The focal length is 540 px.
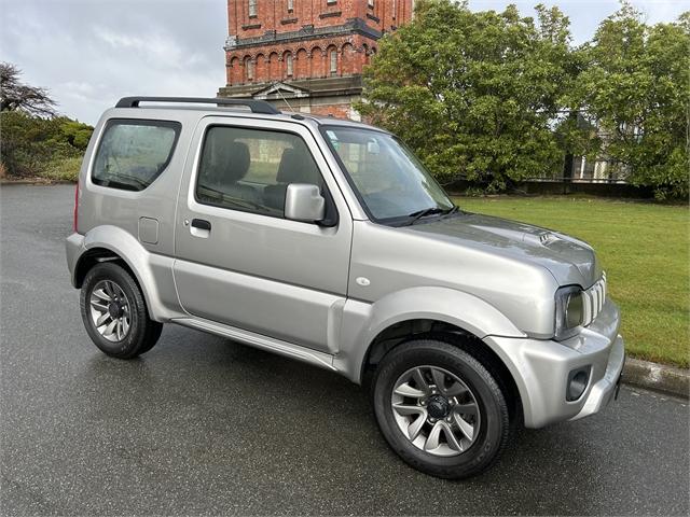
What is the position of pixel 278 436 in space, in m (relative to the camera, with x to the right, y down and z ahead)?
(-0.41, 1.11, 3.34)

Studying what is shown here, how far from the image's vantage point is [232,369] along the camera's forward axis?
14.3 feet

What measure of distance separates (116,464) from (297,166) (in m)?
2.05

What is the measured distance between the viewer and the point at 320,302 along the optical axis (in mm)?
3291

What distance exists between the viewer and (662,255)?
8922mm

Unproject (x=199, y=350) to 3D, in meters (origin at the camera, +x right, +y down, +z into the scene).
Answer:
(-1.29, 0.82, 4.77)

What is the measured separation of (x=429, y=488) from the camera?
2873 mm

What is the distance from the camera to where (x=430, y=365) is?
2936 mm

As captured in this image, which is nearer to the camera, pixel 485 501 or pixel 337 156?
pixel 485 501

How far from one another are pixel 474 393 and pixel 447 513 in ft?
1.98

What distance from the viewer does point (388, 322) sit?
301 centimetres

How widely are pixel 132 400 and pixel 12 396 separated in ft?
2.76

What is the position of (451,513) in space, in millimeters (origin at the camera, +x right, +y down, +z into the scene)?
(529, 1270, 2676)

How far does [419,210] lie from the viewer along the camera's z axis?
3.65 meters

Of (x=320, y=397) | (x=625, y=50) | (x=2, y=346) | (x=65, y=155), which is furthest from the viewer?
(x=65, y=155)

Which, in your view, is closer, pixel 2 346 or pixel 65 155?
pixel 2 346

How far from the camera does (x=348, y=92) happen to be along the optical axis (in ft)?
140

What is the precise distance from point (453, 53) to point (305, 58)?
2827 centimetres

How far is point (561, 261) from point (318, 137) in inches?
64.3

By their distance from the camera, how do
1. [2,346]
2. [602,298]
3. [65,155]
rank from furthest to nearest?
[65,155] > [2,346] > [602,298]

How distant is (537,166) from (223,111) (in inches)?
828

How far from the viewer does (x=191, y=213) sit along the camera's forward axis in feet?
12.4
